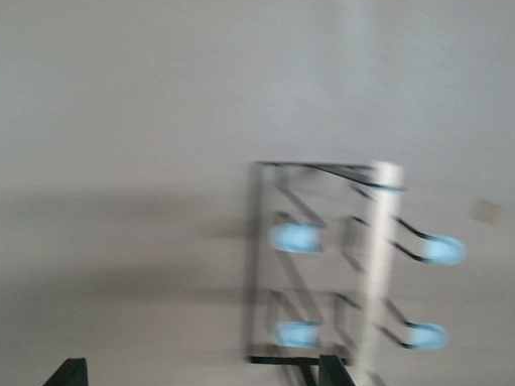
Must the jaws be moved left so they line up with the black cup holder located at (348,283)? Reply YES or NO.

NO.

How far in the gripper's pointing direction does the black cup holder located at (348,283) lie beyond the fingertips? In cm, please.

26.7 cm.

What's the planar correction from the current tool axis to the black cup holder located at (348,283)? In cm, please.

Right by 14.1 cm, down by 3.6 cm.

